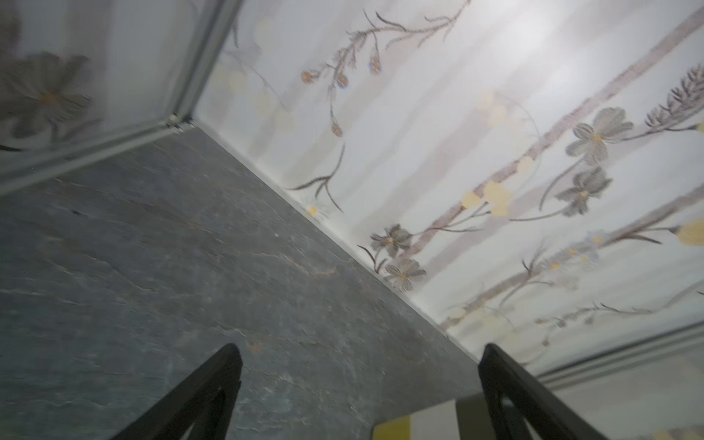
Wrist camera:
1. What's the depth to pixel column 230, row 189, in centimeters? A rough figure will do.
42
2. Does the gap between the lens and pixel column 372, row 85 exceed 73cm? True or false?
False.
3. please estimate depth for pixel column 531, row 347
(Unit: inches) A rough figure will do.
29
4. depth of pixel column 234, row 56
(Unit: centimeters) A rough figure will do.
43
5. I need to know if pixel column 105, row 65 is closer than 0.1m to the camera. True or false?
False.
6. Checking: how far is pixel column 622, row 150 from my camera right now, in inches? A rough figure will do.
18
